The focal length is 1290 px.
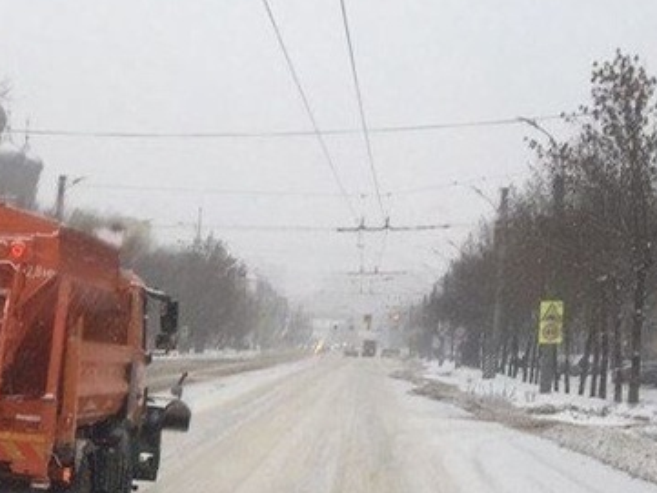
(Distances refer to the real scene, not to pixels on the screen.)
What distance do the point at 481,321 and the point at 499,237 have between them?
66.2 feet

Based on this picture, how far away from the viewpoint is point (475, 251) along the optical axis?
73522 mm

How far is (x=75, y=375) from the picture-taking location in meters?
9.82

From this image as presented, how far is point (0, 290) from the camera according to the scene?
381 inches

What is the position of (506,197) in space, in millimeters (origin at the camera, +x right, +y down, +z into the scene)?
(7476, -2042, 55407)

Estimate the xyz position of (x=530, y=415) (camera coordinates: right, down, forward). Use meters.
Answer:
(5.57, 4.70, 36.10)

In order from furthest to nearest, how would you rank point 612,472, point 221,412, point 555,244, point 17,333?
point 555,244 → point 221,412 → point 612,472 → point 17,333

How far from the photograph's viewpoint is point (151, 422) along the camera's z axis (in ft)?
46.9

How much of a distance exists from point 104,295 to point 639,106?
24.8m

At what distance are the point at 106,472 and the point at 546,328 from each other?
2914 cm

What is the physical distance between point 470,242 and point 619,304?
1460 inches

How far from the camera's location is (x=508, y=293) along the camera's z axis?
56.0 metres

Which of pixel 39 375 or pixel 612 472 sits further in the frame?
pixel 612 472

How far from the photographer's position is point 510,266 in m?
53.0

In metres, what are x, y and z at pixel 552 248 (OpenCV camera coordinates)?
(6.75, 0.08, 39.84)

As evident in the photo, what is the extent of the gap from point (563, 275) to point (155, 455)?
29871mm

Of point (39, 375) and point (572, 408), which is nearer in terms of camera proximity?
point (39, 375)

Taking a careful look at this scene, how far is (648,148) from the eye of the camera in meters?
33.6

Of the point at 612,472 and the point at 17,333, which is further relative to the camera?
the point at 612,472

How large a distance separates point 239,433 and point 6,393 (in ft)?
53.2

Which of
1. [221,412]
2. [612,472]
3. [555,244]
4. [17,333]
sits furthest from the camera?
[555,244]

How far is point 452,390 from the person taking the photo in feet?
179

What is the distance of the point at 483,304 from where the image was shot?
68.6m
